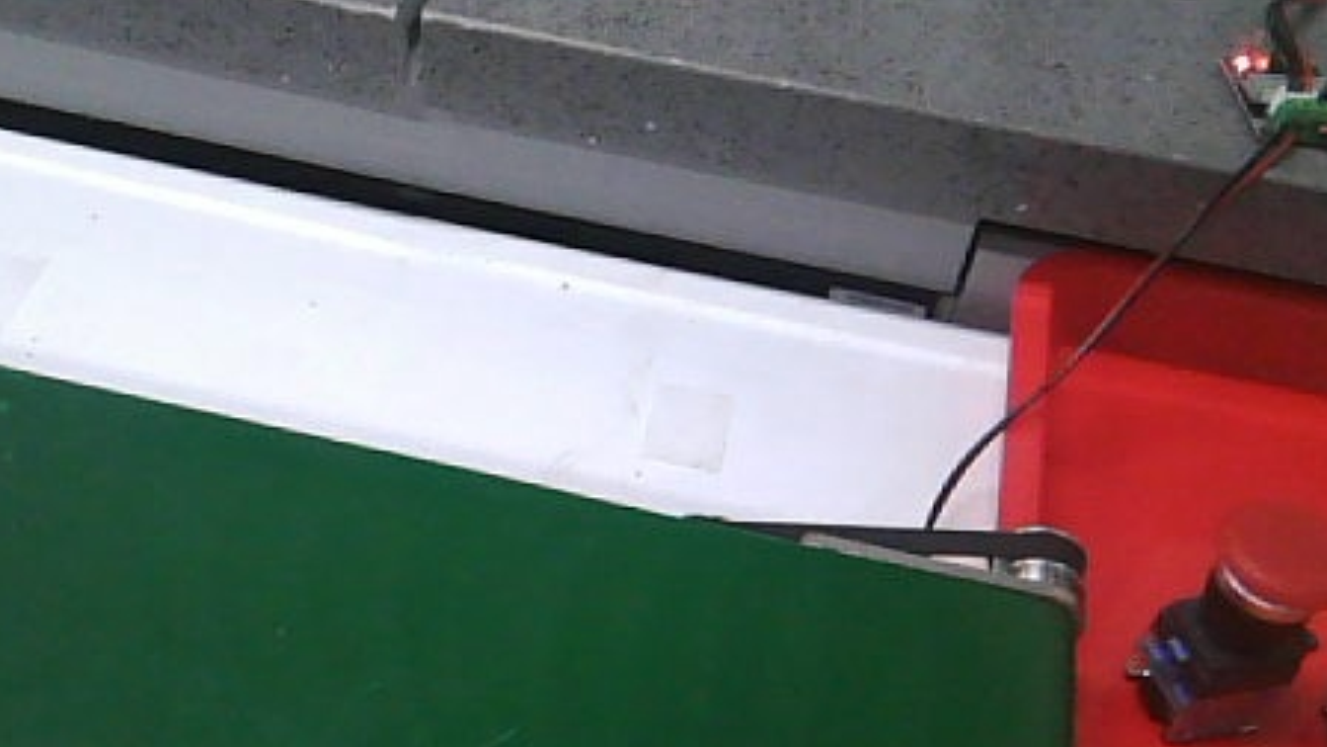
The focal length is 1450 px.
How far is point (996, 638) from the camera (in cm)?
39.0
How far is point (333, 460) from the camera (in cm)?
42.4
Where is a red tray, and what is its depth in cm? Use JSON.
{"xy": [1239, 389], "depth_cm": 54.8}
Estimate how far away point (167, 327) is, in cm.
55.4
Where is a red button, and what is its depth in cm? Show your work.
Position in the image: (1287, 561)
Edges: (1288, 505), (1288, 621)
Size in the image = 621 - 505 = 116 px
Physical size ≈ 3.4 cm
Depth = focal length × physical size / size in the image = 1450 × 3.4 / 116 = 42.5 cm
